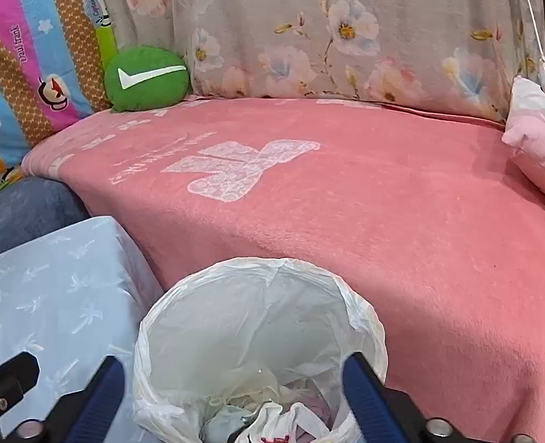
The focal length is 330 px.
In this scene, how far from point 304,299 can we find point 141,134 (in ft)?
2.39

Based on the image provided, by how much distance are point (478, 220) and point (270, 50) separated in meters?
0.86

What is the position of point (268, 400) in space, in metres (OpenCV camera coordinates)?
(0.000, 0.235, 0.398)

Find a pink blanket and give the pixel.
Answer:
(365,216)

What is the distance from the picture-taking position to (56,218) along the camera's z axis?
792mm

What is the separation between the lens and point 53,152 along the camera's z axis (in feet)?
3.01

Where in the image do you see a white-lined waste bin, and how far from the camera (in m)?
(259, 370), 0.442 m

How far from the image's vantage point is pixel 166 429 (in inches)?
8.45

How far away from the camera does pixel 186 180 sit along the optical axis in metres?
0.56

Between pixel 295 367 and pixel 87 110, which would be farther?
pixel 87 110

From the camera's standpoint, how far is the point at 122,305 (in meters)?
0.38

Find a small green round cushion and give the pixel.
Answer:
[149,76]

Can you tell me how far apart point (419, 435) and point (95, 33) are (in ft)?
4.95

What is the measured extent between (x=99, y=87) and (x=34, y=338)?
1190mm

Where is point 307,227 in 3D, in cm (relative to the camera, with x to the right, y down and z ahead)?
(4.4, 0.7, 41.9)

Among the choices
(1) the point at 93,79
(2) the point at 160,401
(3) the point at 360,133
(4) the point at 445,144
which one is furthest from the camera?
(1) the point at 93,79

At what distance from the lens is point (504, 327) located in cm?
26.3

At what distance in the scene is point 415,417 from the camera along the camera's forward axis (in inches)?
3.14

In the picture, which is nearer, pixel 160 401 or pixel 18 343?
pixel 160 401

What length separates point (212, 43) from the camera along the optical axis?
42.94 inches
